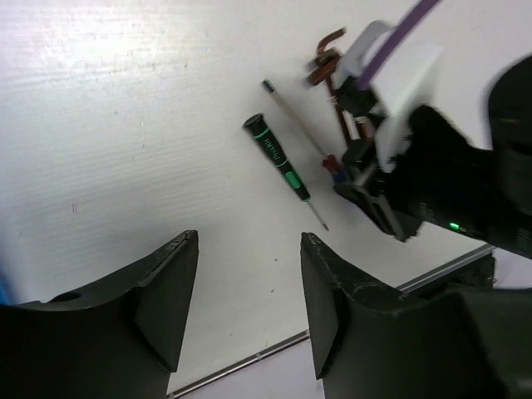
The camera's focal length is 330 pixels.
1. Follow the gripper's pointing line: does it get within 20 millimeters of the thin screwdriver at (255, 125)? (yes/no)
no
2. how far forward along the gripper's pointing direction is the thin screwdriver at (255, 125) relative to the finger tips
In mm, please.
The thin screwdriver at (255, 125) is 143 millimeters ahead.
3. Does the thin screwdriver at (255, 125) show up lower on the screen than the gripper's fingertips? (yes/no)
No.
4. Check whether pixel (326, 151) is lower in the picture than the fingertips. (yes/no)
No.
